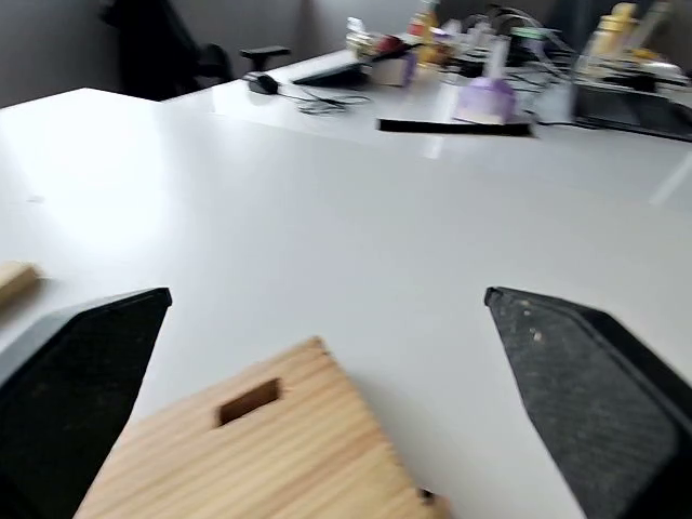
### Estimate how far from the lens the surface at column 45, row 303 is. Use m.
0.250

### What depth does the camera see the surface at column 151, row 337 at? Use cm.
9.0

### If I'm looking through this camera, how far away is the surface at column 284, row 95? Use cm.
68.4

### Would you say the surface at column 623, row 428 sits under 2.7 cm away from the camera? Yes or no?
No

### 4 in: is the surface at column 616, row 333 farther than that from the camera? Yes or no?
No

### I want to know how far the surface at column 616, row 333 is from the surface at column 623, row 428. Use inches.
0.7

